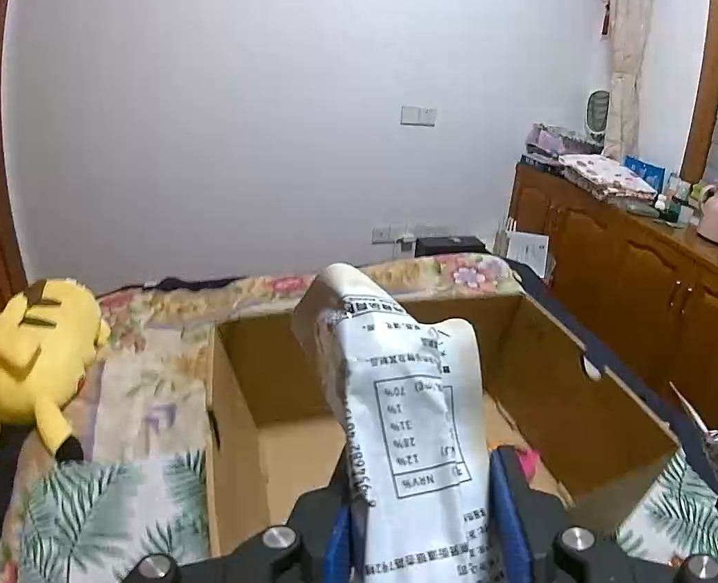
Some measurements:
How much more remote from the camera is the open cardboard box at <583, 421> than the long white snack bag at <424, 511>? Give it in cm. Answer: 23
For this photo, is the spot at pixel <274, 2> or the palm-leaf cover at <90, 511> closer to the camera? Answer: palm-leaf cover at <90, 511>
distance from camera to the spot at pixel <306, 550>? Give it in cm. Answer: 7
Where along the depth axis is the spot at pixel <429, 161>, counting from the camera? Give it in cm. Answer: 199
